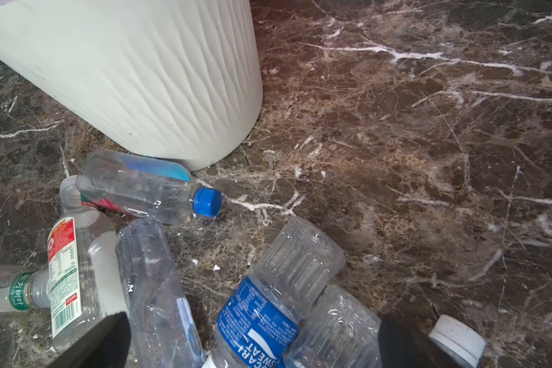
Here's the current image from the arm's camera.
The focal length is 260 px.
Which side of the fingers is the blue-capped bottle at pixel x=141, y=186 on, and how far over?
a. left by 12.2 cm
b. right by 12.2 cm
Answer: a
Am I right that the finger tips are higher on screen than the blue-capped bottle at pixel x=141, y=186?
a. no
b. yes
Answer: a
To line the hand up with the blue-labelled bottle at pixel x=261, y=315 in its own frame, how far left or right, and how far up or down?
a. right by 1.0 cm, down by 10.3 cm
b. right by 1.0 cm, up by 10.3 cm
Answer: a
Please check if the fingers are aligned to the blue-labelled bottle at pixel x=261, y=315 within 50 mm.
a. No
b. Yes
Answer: a
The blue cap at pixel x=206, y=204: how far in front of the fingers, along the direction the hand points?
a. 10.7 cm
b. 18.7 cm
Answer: b
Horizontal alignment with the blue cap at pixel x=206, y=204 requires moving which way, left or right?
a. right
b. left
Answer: b
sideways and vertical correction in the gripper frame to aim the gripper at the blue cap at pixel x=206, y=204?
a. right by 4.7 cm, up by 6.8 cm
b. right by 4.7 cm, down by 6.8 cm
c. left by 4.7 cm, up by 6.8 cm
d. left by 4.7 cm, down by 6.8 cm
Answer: d
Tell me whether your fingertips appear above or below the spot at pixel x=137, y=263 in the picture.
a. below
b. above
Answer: a
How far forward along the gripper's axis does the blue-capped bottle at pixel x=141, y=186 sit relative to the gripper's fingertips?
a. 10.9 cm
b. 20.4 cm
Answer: b
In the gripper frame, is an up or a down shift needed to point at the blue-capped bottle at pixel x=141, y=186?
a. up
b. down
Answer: b
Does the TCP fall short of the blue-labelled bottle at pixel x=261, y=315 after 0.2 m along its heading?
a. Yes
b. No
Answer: b
